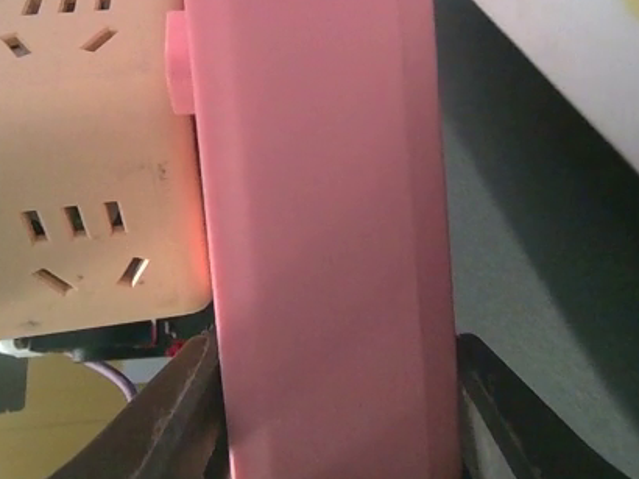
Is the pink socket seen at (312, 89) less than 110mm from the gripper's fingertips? yes
